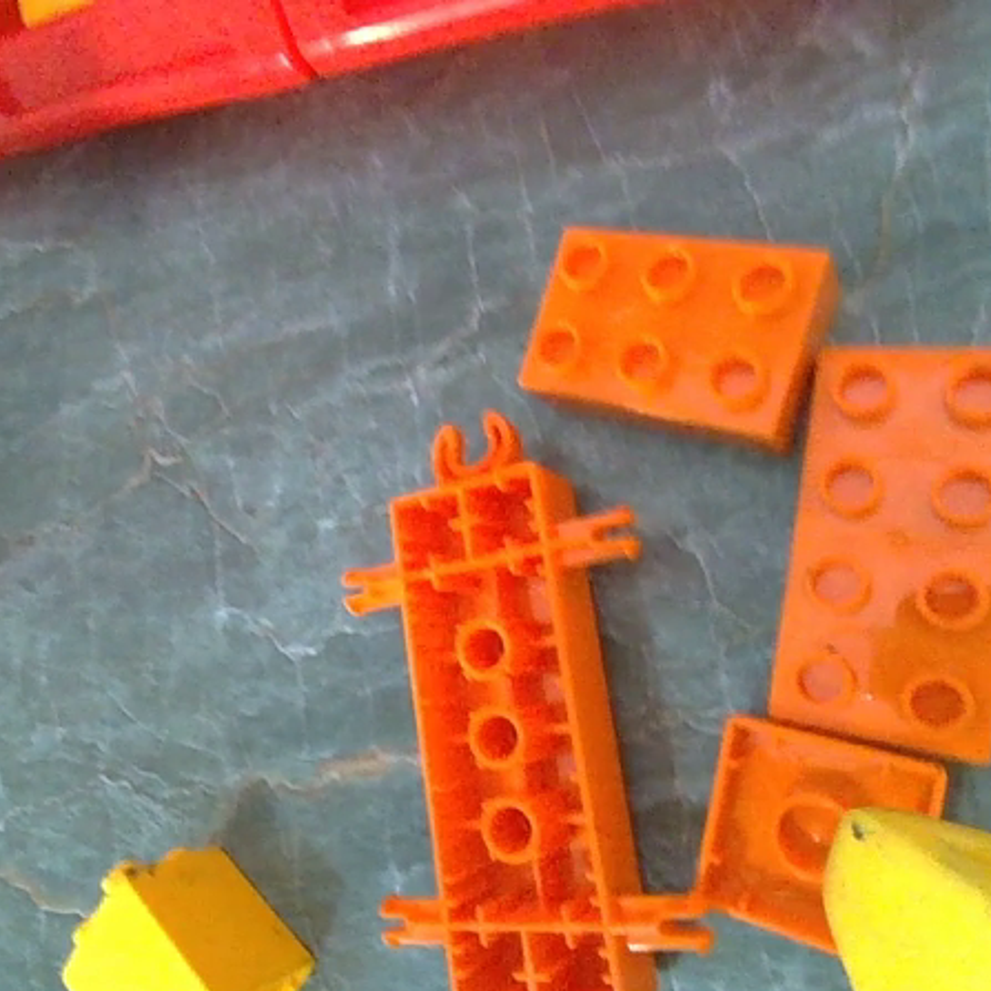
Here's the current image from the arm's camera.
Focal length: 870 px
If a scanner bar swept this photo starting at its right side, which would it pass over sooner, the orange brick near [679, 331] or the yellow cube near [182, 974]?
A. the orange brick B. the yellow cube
A
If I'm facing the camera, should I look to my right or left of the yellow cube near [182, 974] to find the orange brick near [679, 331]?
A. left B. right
A
